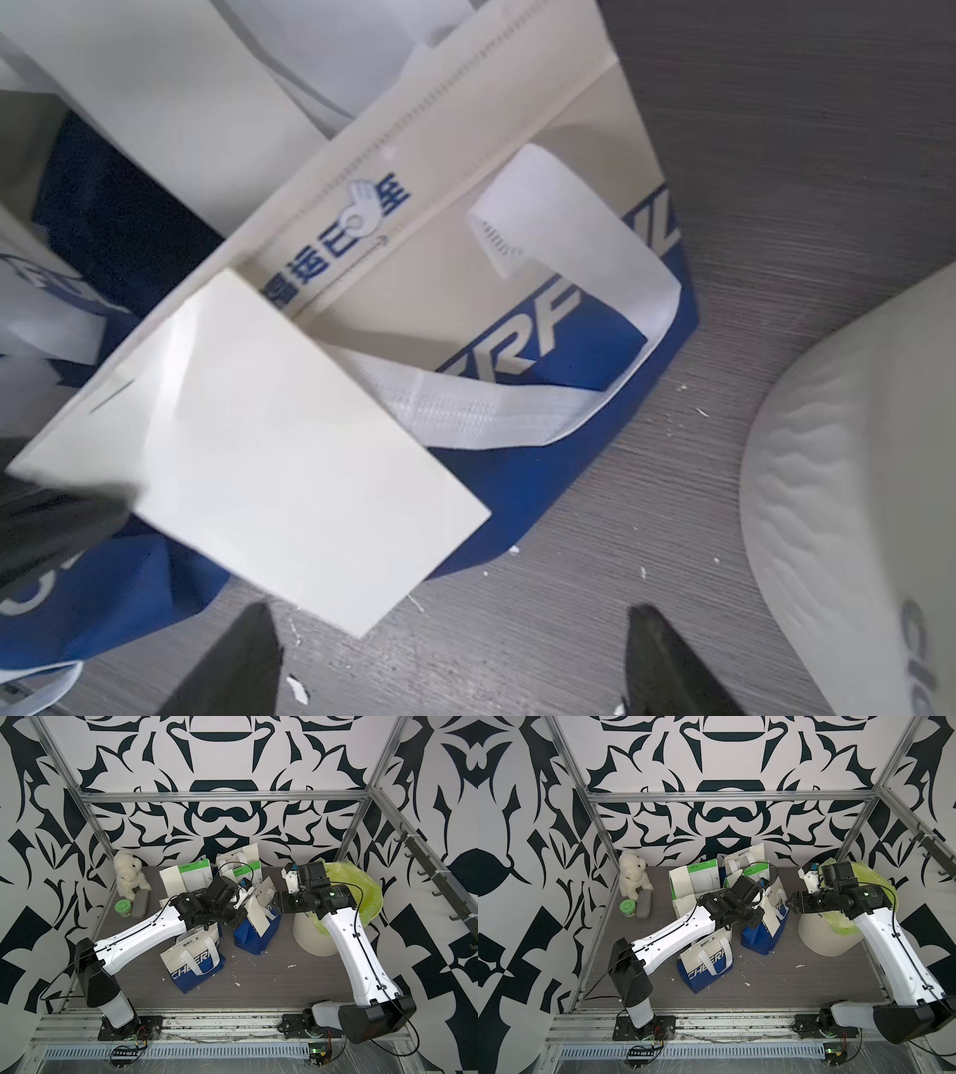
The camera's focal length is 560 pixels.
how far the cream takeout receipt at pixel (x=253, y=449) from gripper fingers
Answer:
3.7 inches.
